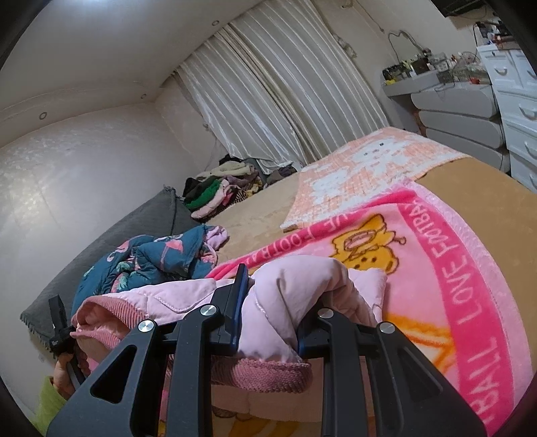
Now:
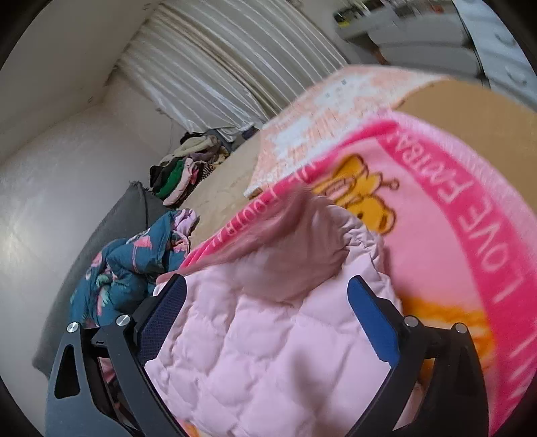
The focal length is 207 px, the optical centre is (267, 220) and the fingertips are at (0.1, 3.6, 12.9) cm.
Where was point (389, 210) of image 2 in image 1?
[395, 258]
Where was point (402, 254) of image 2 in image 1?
[399, 287]
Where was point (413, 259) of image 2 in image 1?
[405, 291]
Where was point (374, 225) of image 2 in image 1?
[383, 267]
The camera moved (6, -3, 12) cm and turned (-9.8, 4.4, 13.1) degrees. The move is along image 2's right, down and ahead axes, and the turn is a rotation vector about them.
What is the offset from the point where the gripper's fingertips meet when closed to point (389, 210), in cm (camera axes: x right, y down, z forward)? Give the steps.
Match in image 1: (395, 258)
Lens distortion: too large to triangulate
Depth: about 27.6 cm
Right of the camera: about 18.7 cm
Down from the camera: about -1.6 cm
Offset = (right, down, depth) - fingertips = (18.7, -1.6, 27.6) - (0.1, 3.6, 12.9) = (18.6, -5.2, 14.7) cm
Between the fingers? no
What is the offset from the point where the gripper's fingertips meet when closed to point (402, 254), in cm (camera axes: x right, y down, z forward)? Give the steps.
Match in image 1: (399, 287)
Lens distortion: too large to triangulate
Depth: about 22.3 cm
Right of the camera: about 17.5 cm
Down from the camera: about 4.3 cm
Offset = (right, down, depth) - fingertips = (17.5, 4.3, 22.3) - (0.1, 3.6, 12.9) = (17.4, 0.7, 9.4) cm
Between the fingers? no
